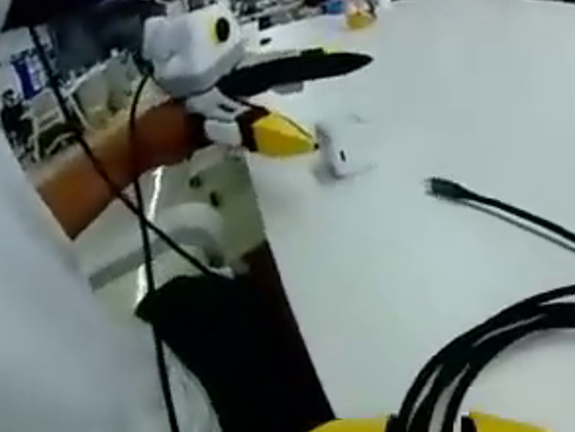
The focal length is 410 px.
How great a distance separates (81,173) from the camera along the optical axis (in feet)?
1.152

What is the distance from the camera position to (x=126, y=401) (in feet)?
0.774

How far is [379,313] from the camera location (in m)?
0.187

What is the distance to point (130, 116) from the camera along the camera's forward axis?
0.373m

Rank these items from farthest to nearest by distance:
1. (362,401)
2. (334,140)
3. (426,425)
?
(334,140) > (362,401) > (426,425)

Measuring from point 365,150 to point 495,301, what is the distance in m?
0.170

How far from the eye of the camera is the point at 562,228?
0.610 ft

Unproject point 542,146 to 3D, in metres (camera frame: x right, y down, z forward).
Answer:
(0.193, -0.058, 0.273)

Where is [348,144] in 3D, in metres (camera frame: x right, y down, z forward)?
(0.044, -0.053, 0.304)

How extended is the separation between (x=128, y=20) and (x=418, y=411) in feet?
22.809

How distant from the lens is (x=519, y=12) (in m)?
0.945

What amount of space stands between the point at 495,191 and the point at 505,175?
0.022 m

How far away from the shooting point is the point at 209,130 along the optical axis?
327 mm

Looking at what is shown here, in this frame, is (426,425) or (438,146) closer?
(426,425)

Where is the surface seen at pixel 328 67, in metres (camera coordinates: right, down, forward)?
(0.031, -0.135, 0.363)

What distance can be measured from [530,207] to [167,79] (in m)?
0.305

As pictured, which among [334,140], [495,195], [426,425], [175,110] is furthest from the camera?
[175,110]

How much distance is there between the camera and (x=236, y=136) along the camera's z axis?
312mm

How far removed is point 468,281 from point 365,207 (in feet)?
0.325

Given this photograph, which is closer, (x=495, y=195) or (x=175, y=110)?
(x=495, y=195)

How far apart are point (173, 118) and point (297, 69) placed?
0.120 metres

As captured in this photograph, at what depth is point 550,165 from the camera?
0.814ft

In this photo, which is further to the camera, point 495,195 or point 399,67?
point 399,67
